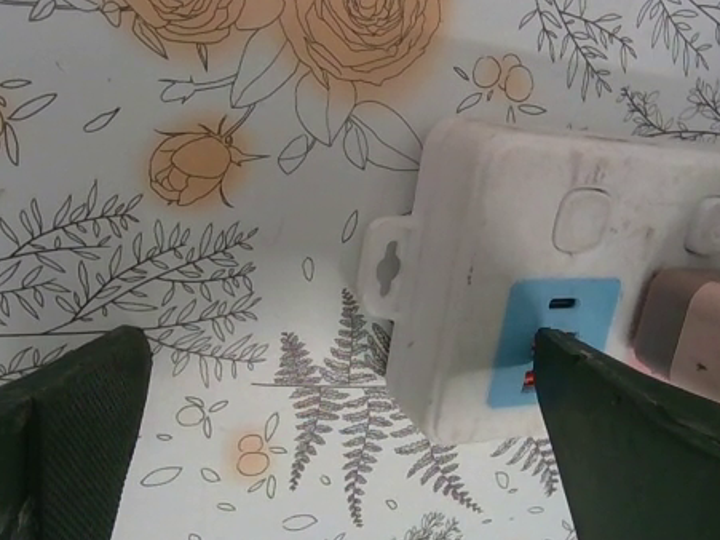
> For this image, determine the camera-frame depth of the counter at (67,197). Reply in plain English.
The distance from the camera to the counter at (67,197) is 13.5 cm.
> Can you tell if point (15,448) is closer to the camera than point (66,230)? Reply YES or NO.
YES
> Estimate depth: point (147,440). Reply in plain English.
From where the picture was taken, point (147,440) is about 16.0 cm away.
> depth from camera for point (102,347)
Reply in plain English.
Measured from the camera, point (102,347) is 12.5 cm away.
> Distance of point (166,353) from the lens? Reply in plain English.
The distance between the lens and point (166,353) is 15.5 cm.
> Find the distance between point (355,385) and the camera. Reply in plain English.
The range from the camera to point (355,385) is 17.9 cm.
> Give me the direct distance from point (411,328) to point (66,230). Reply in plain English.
The 3D distance between point (411,328) and point (66,230) comes to 8.5 cm.
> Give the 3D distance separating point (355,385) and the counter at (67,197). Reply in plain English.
Between point (355,385) and the counter at (67,197), the distance is 9.1 cm.
